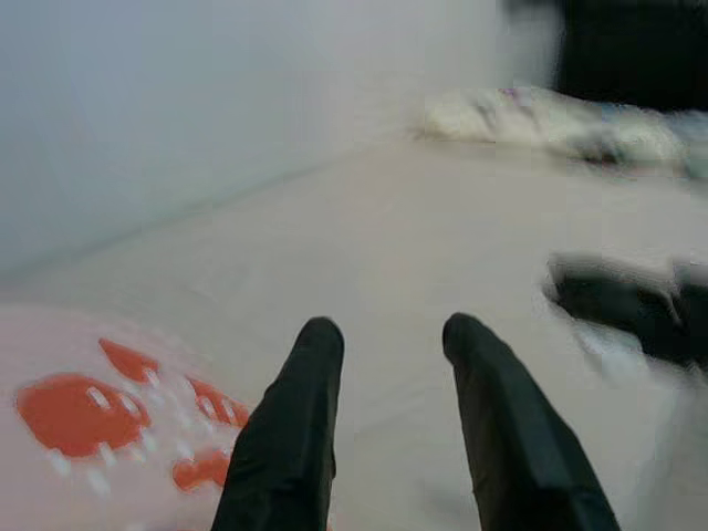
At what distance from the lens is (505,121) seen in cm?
131.0

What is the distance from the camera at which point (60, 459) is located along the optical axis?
22.5cm

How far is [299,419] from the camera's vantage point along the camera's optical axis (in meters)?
0.069

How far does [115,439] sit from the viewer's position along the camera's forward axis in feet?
0.831

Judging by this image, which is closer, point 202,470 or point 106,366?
point 202,470

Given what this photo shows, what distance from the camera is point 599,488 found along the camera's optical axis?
65 millimetres

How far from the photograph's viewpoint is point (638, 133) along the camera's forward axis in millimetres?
1142

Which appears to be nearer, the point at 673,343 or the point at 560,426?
the point at 560,426

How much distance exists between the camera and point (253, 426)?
6.9 centimetres

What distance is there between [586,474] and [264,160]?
1.003m

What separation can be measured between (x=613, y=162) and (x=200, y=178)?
94.5cm

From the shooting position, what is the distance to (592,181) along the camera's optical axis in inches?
40.14

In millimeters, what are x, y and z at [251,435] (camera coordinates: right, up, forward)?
(-16, -26, 68)

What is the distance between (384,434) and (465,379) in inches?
16.45

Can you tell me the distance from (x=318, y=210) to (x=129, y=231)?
36.3 centimetres

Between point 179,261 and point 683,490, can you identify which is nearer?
point 683,490

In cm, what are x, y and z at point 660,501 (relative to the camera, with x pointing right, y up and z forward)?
(27.8, -22.0, 41.1)
